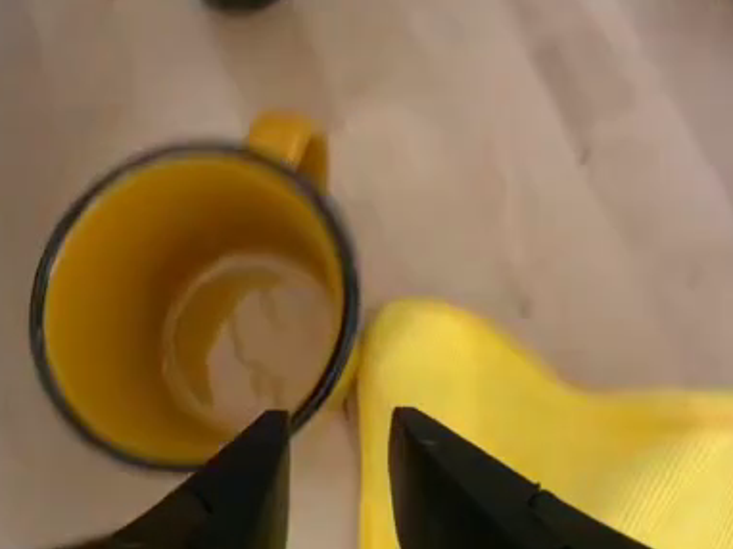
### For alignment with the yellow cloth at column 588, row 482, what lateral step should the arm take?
9.8 cm right

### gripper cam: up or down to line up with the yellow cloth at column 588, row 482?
down

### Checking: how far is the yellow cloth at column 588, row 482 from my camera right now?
approx. 22.2 cm

